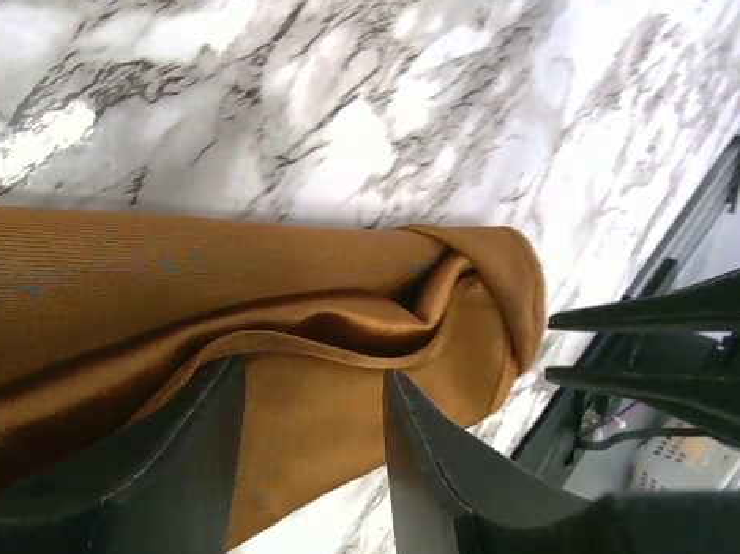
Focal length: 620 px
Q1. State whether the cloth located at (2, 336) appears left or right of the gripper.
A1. left

